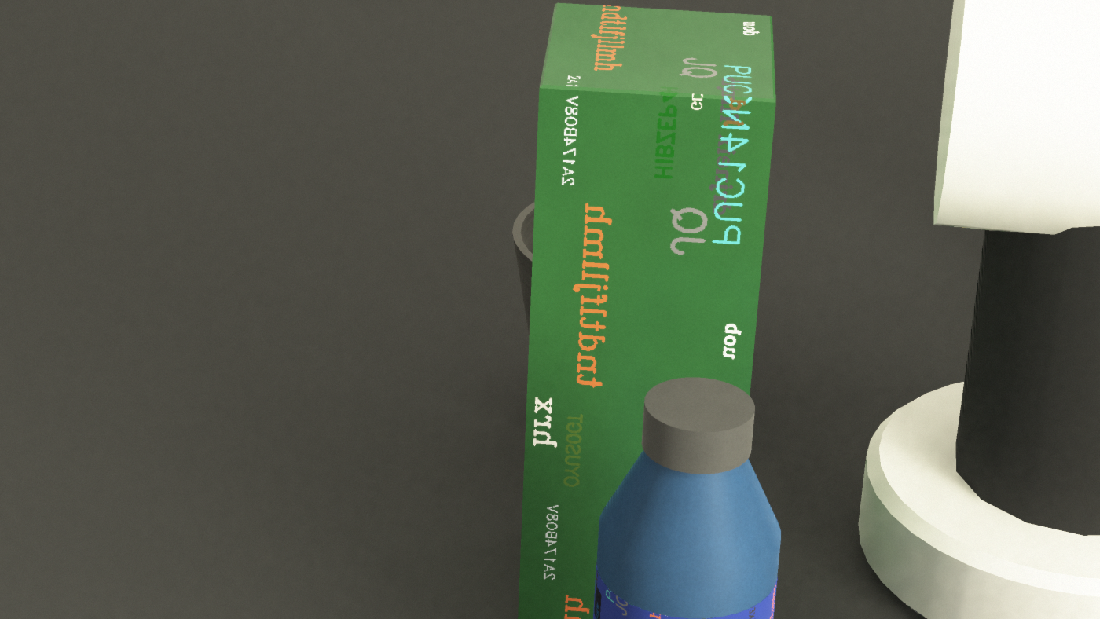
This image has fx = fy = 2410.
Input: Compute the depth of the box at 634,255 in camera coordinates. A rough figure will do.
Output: around 28 inches
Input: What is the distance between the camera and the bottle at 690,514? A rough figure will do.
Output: around 25 inches
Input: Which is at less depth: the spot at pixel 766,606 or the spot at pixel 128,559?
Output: the spot at pixel 766,606
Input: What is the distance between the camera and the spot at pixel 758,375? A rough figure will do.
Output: around 37 inches
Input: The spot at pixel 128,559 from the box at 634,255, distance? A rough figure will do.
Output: around 9 inches
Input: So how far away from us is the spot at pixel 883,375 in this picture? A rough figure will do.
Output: around 37 inches
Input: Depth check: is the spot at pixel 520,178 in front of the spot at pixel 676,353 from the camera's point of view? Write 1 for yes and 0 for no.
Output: 0
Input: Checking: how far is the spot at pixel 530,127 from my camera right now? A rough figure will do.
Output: around 45 inches
